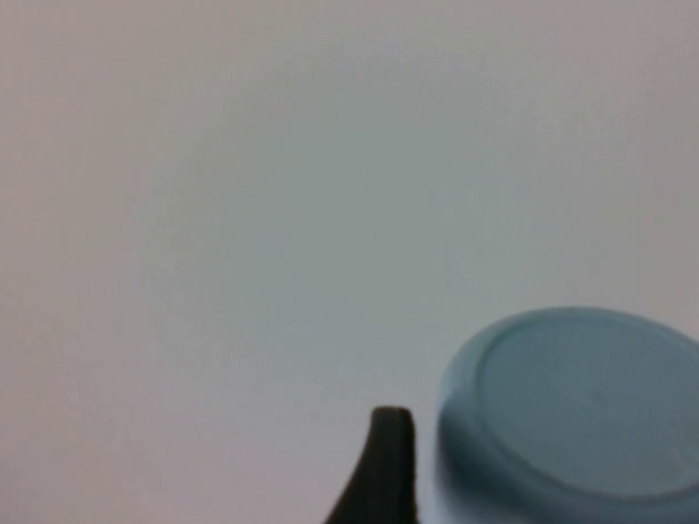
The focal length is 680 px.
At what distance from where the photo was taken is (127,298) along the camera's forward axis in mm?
446

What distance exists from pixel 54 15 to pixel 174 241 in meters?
0.168

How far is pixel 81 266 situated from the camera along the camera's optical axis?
448 mm

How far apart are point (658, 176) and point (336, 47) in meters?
0.222

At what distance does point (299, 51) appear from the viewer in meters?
0.444

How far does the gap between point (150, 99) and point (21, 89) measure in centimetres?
8.6

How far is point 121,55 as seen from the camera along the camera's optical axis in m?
0.446

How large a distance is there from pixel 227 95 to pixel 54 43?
0.389 feet

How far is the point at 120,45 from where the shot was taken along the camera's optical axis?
446mm

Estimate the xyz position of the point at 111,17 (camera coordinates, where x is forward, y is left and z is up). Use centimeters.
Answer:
(44.6, 15.5, 15.9)

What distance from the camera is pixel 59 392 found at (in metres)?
0.447

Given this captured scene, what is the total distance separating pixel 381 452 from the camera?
0.098 m

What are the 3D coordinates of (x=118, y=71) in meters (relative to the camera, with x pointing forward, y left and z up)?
(0.446, 0.150, 0.124)

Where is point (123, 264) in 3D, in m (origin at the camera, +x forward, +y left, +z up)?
(0.447, 0.148, -0.002)

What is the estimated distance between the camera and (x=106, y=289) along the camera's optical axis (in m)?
0.447

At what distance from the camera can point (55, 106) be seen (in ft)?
1.472

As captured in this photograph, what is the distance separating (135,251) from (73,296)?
51 mm
